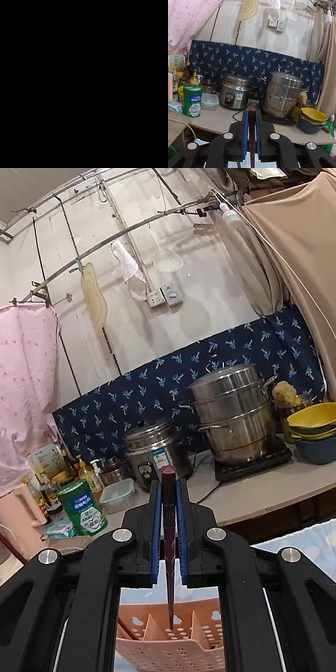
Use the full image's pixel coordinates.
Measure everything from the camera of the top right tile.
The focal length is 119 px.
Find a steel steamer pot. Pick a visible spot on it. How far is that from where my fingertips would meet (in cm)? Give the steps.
Where the fingertips would meet: pixel (251, 112), depth: about 13.1 cm
Steel steamer pot: pixel (281, 93), depth: about 80.4 cm
Ahead = object depth - fingertip depth = 80.4 - 13.1 = 67.3 cm
Right of the fingertips: about 20.7 cm
Down from the fingertips: about 4.9 cm
Total distance = sqrt(ahead^2 + right^2 + down^2) = sqrt(67.3^2 + 20.7^2 + 4.9^2) = 70.6 cm
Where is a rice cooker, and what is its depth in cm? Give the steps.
Pixel: (235, 91)
Opposite edges: (231, 109), (238, 76)
Span in the image = sqrt((238 - 231)^2 + (109 - 76)^2) = 34 px
Physical span: about 26.3 cm
Distance from the camera = focal length * physical span / span in the image = 119 * 26.3 / 34 = 92.1 cm
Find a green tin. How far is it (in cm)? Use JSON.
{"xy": [192, 100], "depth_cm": 62.4}
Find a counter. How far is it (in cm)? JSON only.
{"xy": [217, 120], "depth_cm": 71.2}
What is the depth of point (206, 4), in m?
0.94
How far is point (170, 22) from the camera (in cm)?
67.3
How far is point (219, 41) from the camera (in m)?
1.19
